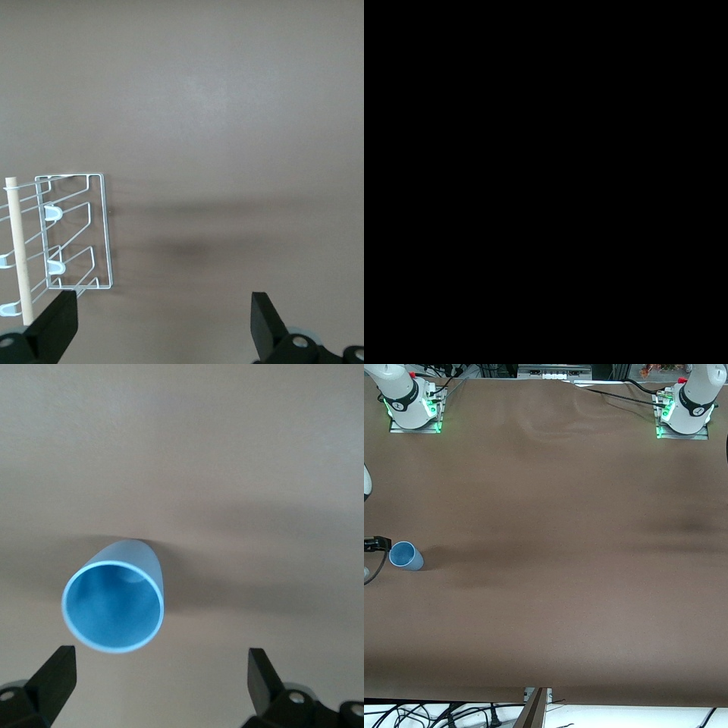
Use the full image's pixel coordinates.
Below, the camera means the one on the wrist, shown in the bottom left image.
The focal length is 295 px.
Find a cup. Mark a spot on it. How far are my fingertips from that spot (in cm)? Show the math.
Where the fingertips would meet: pixel (164, 653), depth ≈ 16.4 cm
Cup: pixel (115, 601), depth ≈ 29.6 cm
Forward = object depth - fingertip depth = 29.6 - 16.4 = 13.2 cm
Right of the fingertips ≈ -5.8 cm
Down from the fingertips ≈ -0.5 cm
Total distance = sqrt(forward^2 + right^2 + down^2) = sqrt(13.2^2 + (-5.8)^2 + (-0.5)^2) = 14.4 cm
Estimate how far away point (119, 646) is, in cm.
24.2
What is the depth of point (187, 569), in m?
0.329
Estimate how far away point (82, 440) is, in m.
0.285
